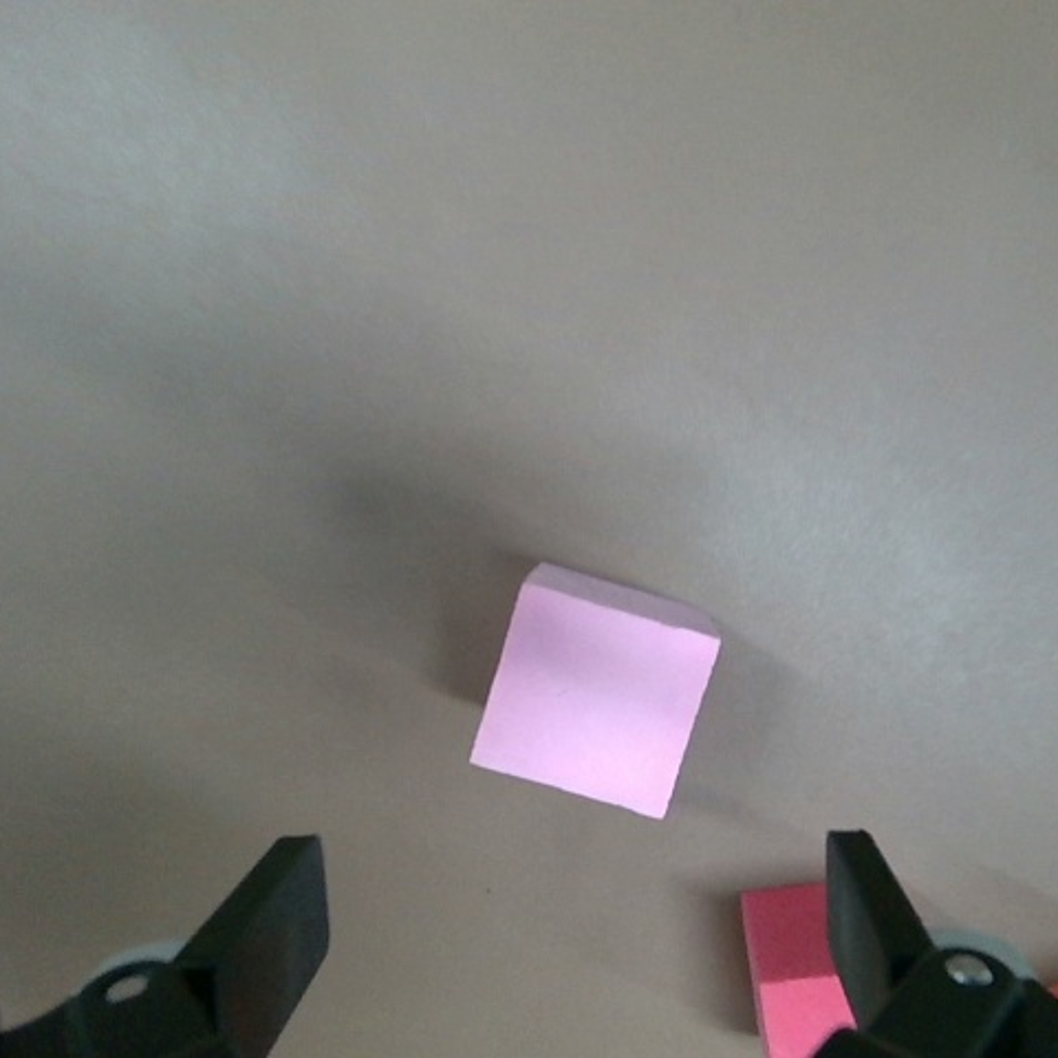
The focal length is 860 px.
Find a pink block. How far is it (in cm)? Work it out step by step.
Position in the image: (607, 662)
Endpoints: (501, 661), (693, 718)
Size in the image = √((693 − 501)² + (718 − 661)²) = 200 px
Actual size ≈ 6.1 cm
Depth = focal length × actual size ÷ size in the image = 860 × 6.1 ÷ 200 = 26.2 cm
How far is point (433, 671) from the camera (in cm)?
31.8
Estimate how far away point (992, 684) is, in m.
0.315
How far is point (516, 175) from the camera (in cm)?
30.5
